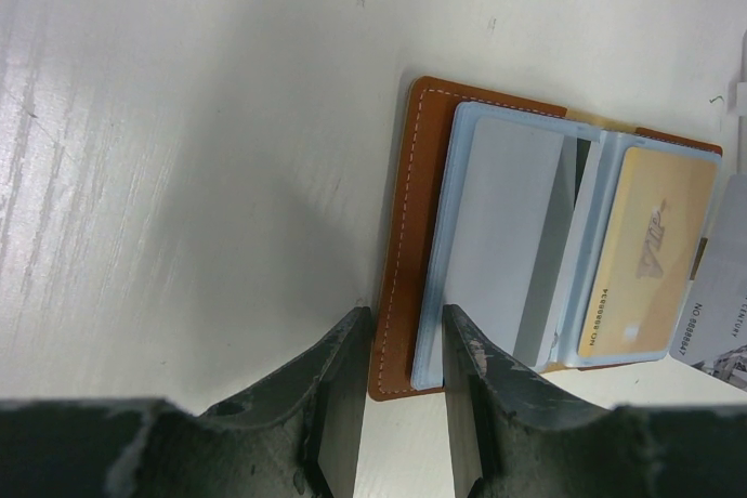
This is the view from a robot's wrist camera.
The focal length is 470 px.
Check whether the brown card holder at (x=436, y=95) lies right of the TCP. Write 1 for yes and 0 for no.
1
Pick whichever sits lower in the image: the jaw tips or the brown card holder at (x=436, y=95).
In the image, the jaw tips appear lower than the brown card holder at (x=436, y=95).
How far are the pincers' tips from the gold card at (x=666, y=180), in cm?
The gold card at (x=666, y=180) is 11.6 centimetres away.
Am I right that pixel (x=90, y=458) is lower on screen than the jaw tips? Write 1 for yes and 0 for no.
1.
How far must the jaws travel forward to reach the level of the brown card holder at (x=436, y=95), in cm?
Around 3.9 centimetres to go.
